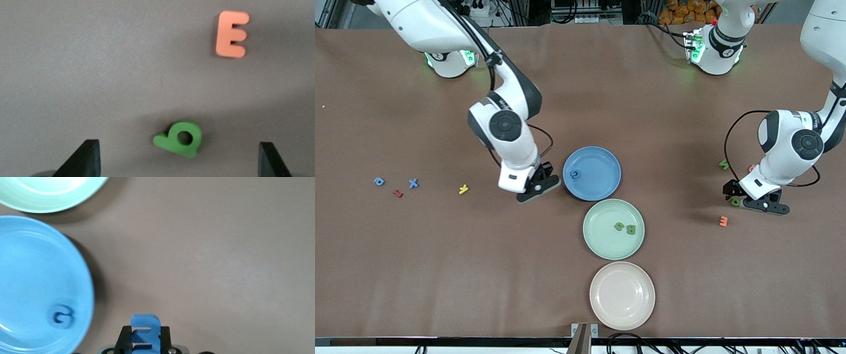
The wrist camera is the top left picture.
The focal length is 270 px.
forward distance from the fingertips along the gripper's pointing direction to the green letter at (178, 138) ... 3.5 centimetres
